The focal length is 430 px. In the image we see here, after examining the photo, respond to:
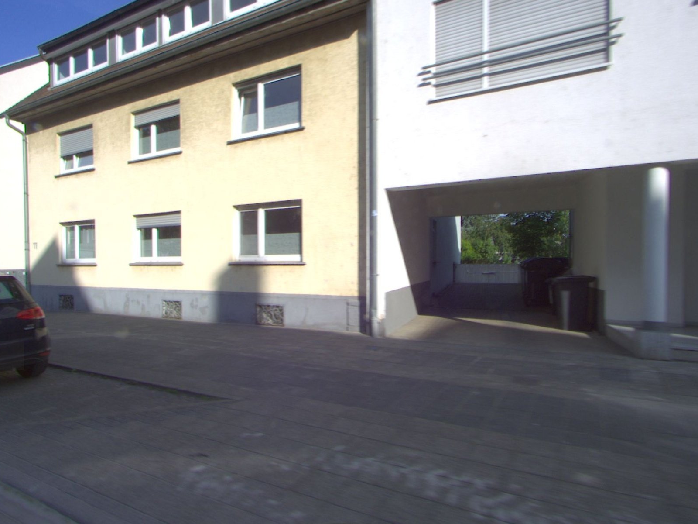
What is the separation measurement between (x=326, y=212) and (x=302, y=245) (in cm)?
86

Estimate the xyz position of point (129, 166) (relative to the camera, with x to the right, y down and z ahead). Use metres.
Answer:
(-6.14, -2.56, 11.83)

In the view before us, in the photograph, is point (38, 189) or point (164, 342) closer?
point (164, 342)

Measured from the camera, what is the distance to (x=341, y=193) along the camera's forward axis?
8.61 m

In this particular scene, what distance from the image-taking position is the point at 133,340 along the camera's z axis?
26.1 ft

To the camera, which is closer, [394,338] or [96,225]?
[394,338]

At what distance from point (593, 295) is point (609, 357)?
10.9 feet

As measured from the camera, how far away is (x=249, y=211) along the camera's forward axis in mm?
9999

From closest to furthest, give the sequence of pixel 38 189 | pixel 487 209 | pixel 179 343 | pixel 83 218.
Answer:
1. pixel 179 343
2. pixel 487 209
3. pixel 83 218
4. pixel 38 189

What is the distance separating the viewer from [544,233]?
73.4 feet

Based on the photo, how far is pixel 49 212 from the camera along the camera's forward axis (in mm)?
13833

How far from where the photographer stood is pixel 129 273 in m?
11.8

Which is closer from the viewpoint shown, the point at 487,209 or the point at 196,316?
the point at 196,316

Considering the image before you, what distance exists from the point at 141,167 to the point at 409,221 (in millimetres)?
7380

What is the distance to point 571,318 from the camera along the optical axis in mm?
8574

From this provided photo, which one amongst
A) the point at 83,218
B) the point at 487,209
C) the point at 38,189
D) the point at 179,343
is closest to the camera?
the point at 179,343

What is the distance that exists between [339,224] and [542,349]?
4.25m

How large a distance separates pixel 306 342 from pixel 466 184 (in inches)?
149

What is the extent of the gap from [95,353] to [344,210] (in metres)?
5.02

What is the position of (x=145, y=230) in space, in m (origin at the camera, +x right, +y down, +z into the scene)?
(-6.21, -0.93, 12.93)

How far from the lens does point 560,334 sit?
8.20 metres

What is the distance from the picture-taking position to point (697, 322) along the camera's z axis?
7.66 metres

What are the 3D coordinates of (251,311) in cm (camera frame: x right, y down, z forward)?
(-222, 110, 973)
